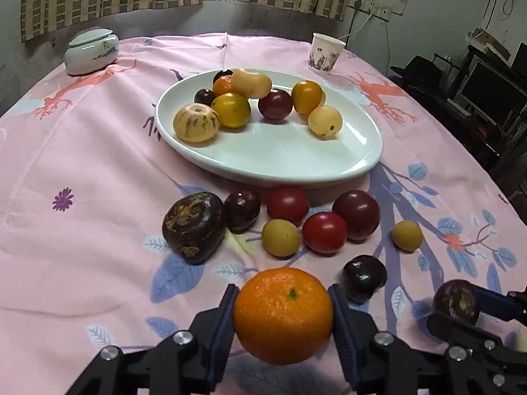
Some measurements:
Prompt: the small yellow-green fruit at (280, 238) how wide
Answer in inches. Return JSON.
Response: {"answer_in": 1.1}

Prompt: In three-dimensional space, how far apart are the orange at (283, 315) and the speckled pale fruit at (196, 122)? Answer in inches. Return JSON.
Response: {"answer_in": 7.4}

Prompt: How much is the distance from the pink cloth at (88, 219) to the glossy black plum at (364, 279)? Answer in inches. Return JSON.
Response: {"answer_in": 8.5}

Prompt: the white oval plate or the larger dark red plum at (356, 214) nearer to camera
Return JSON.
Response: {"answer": "larger dark red plum"}

